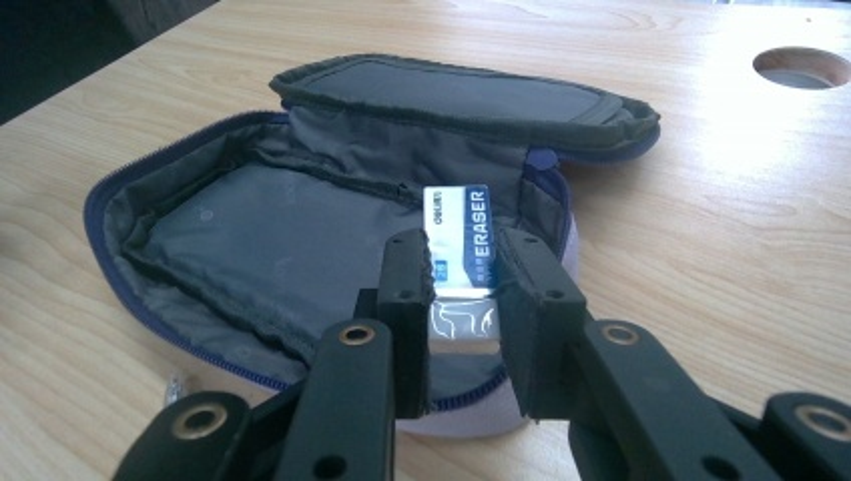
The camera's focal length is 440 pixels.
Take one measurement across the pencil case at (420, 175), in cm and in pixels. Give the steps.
Actual span: about 25.2 cm
Endpoints: (117, 296), (623, 96)
Span in the image = sqrt((623 - 117)^2 + (296 - 96)^2) = 544 px
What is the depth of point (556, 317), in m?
0.07
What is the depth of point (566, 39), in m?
0.33
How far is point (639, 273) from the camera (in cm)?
18.7
